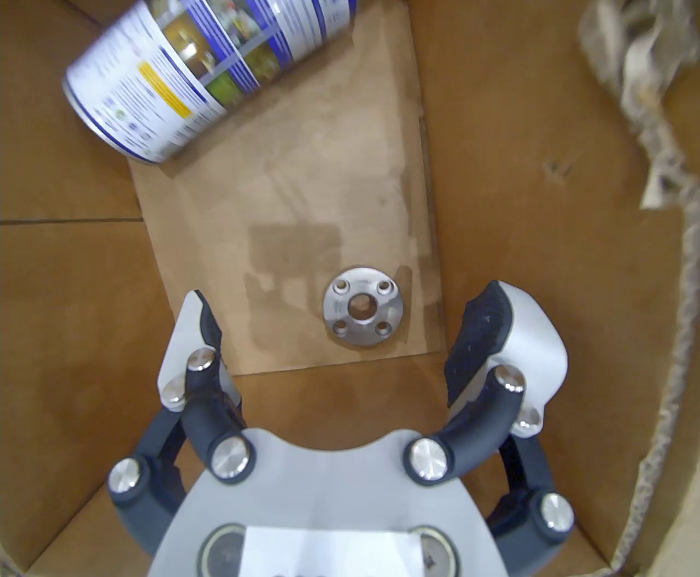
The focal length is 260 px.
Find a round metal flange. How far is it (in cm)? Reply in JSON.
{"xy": [363, 303], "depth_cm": 19.7}
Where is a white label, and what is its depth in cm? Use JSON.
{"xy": [270, 552], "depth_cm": 4.5}
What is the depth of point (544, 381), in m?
0.070
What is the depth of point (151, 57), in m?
0.117
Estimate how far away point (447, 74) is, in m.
0.120
